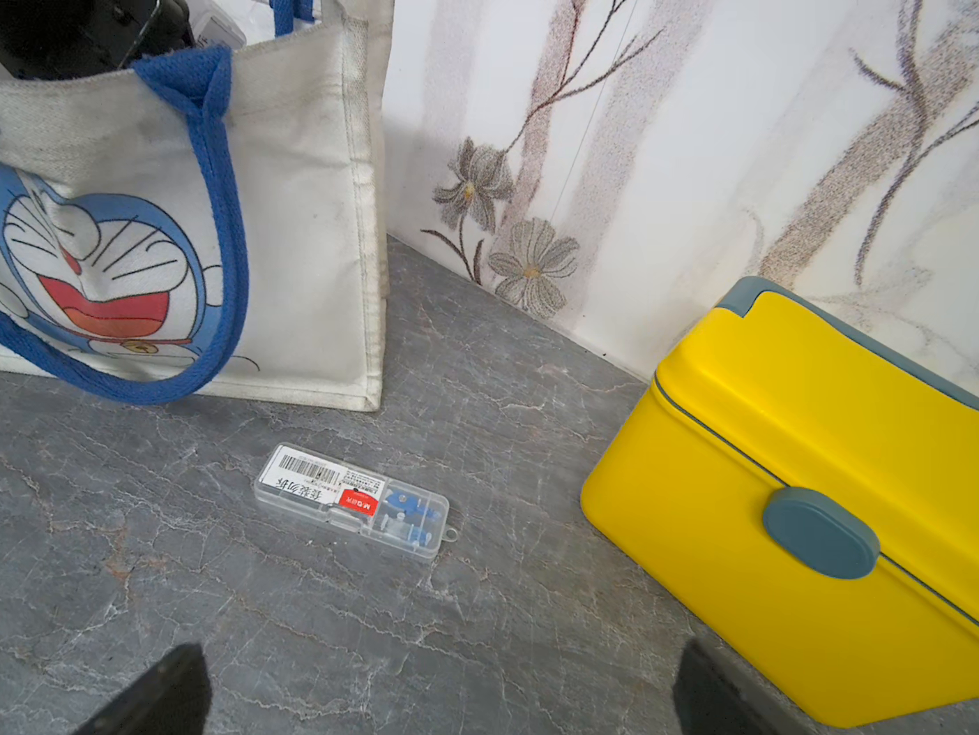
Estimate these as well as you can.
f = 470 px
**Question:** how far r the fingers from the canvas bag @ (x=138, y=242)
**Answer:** 23.7cm

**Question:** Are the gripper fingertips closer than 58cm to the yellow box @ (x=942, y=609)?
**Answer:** yes

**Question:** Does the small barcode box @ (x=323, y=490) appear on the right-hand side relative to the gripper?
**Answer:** no

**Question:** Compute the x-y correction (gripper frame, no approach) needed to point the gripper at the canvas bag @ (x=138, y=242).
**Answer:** left 14.8cm; up 5.2cm

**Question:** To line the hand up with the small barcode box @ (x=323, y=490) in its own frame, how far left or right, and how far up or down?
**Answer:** left 7.4cm; down 9.4cm

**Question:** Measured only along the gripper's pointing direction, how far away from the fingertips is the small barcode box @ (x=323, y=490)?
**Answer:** 19.0cm

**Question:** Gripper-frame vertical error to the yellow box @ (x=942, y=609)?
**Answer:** down 8.4cm

